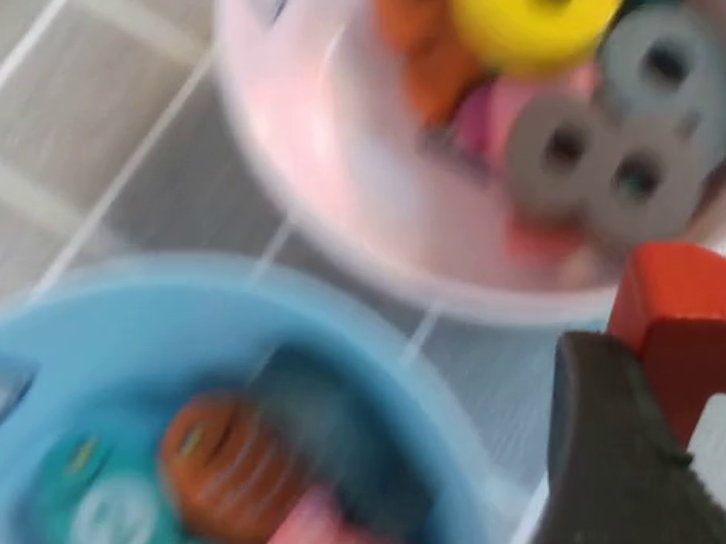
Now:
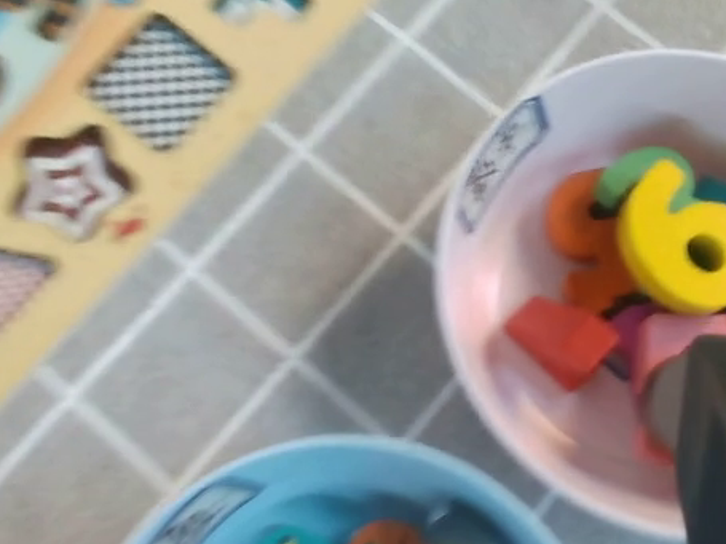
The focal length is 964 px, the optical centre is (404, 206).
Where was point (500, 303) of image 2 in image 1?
[332, 126]
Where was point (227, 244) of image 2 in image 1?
out of view
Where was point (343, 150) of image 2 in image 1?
out of view
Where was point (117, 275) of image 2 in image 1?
out of view
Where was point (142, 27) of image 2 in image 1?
out of view
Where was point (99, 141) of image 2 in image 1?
out of view
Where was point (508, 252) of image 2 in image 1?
[335, 60]
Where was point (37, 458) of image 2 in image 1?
out of view
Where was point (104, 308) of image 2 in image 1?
out of view
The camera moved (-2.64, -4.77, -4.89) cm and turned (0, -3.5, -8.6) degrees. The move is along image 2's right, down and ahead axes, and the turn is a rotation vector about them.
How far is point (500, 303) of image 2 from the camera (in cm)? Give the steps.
Match in image 1: (332, 126)
Lens distortion: small
Corrected for the turn = (332, 126) rotated by (0, 3.5, 8.6) degrees = (404, 121)
Parallax in y = 121 - 303 = -182 px
Pixels from centre = 121 - 206 = -85 px
Depth = (focal length * move down - pixels from centre * move ahead) / parallax = (964 * (-4.77) - (-85) * (-4.89)) / (-182) = (-4598.28 - 415.65) / (-182) = -5013.93 / (-182) = 27.5 cm
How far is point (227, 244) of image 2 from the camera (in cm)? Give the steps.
Match in image 1: out of view, so can't triangulate
Estimated depth ≈ 28.2 cm
